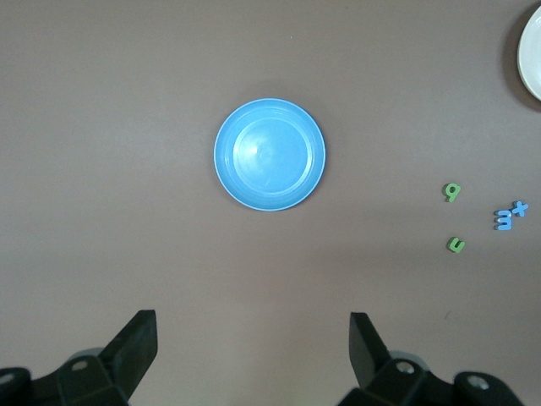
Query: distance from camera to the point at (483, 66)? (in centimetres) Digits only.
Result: 57.6
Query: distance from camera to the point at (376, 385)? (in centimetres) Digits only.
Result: 9.5
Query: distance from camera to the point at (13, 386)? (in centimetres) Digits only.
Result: 9.4
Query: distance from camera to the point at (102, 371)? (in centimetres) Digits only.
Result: 10.2
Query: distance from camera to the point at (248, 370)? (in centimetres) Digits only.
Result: 65.8
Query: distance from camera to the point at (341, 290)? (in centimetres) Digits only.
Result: 63.2
